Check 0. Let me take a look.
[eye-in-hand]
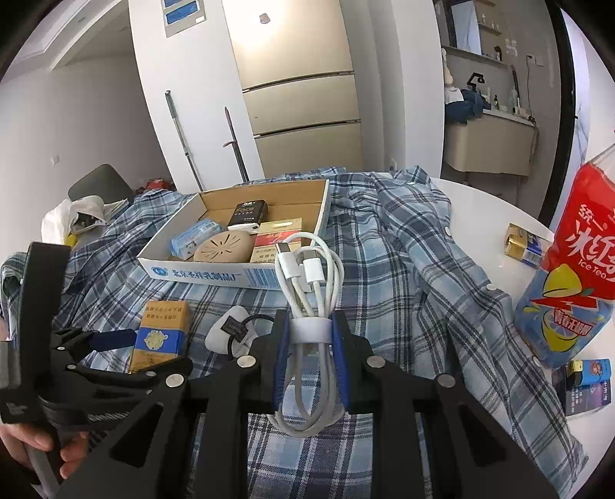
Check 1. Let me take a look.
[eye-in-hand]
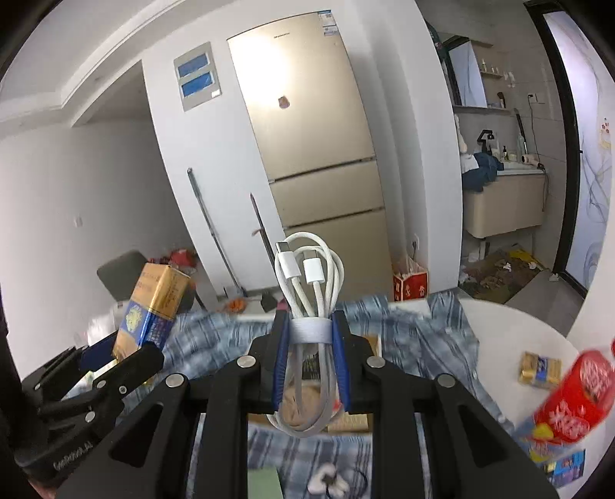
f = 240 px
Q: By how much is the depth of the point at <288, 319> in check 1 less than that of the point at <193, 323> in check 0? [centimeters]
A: 11.1 cm.
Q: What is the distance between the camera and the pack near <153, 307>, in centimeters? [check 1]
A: ~12.8 cm.
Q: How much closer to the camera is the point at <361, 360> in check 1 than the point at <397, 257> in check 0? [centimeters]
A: 16.5 cm.
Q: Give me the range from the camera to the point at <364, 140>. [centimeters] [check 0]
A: ~150.0 cm.
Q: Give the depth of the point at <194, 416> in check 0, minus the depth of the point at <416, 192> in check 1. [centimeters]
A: -119.9 cm.
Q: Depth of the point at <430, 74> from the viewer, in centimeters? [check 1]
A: ~80.2 cm.
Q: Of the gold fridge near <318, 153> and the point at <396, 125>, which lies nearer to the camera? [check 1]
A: The gold fridge near <318, 153>.
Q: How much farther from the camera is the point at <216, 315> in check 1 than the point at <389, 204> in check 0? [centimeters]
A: 29.9 cm.
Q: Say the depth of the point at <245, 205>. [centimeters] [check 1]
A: ~167.1 cm.
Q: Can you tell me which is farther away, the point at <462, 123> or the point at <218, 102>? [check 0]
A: The point at <218, 102>.
